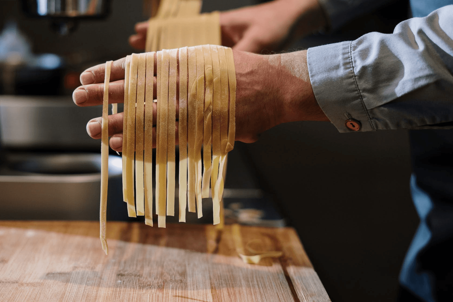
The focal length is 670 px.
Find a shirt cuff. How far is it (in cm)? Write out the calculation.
Location: (338, 87)
Endpoints: (322, 45), (355, 129)
Apparent size = sqrt((355 - 322)**2 + (129 - 45)**2) = 90 px
Physical size ~ 8.2 cm
Distance from the camera = focal length * physical size / apparent size = 670 * 8.2 / 90 = 61.0 cm
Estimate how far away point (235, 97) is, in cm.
60.9
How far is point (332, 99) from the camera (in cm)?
61.1
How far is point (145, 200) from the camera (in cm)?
64.4
